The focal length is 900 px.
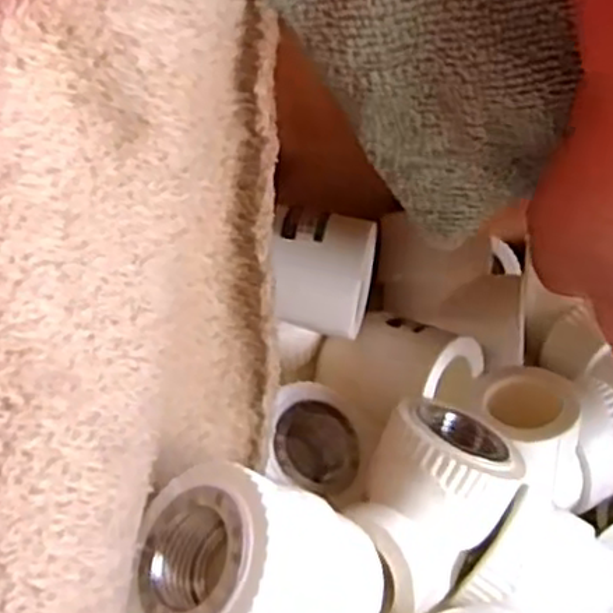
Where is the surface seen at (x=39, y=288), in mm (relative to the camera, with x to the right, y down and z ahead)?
(-44, -3, 157)

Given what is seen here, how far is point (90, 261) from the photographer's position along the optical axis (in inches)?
6.69

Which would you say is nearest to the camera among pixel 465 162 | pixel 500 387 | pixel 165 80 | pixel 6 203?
pixel 6 203

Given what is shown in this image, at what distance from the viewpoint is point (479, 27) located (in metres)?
0.18

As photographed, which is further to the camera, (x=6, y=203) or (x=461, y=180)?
(x=461, y=180)

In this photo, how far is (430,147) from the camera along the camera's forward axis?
20.3 centimetres

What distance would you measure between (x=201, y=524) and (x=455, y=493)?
6.7cm

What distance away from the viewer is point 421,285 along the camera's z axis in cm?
30.9

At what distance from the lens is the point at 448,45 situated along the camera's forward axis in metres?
0.18

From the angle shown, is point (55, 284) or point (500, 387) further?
point (500, 387)

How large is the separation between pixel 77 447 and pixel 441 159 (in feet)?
0.33

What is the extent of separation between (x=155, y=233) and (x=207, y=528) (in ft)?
0.21

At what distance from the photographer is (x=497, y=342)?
0.30 meters

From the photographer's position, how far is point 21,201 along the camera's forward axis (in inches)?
6.22

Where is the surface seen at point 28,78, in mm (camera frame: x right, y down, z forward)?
(-48, -40, 164)

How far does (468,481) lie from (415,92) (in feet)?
0.33

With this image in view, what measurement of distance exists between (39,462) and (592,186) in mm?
107

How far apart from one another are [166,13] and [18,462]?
0.283ft

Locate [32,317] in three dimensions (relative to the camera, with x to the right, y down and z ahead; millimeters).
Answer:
(-44, 2, 154)

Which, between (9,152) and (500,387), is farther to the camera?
(500,387)

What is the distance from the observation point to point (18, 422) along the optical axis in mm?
147

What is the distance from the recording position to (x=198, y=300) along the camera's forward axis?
0.21 meters

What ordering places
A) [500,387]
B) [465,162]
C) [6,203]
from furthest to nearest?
1. [500,387]
2. [465,162]
3. [6,203]
